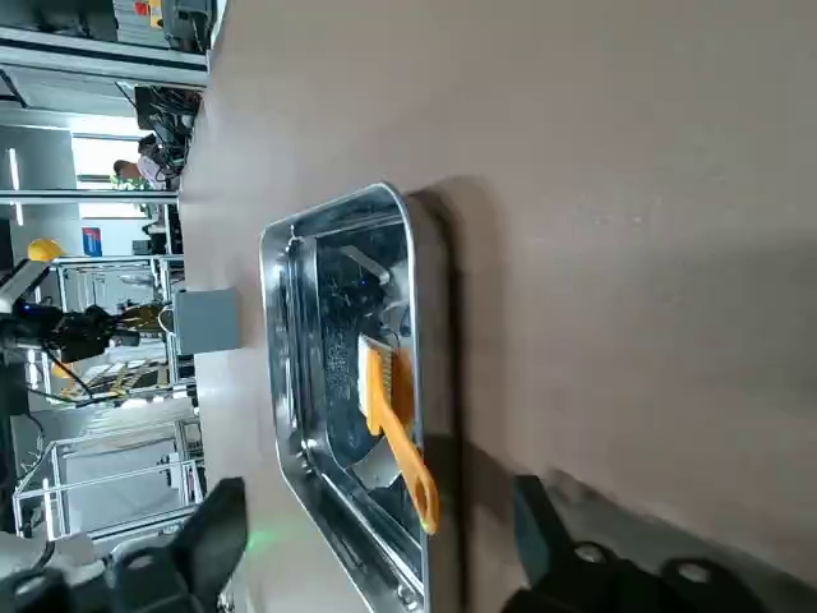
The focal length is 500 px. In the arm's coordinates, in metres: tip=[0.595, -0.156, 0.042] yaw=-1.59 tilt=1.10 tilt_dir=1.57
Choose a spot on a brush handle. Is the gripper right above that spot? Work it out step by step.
Brush handle: pixel (405, 446)
Where the gripper would land: (499, 453)
Error right in the picture ≈ -0.027 m
Error up in the picture ≈ -0.003 m
Picture right, in the arm's axes = (cos(yaw), sin(yaw)) = (cos(-1.59), sin(-1.59)) = (-0.019, -1.000)
Picture up, in the arm's axes = (-sin(yaw), cos(yaw)) = (1.000, -0.019)
Move = error right · picture right + error up · picture up = -0.027 · (-0.019, -1.000) + (-0.003) · (1.000, -0.019) = (-0.002, 0.027) m
New position = tip + move = (0.595, -0.156) + (-0.002, 0.027) = (0.593, -0.129) m
Length of the move = √((-0.002)² + 0.027²) = 0.027 m
Lined up (within 0.02 m)? 0.027 ≥ 0.02, so no
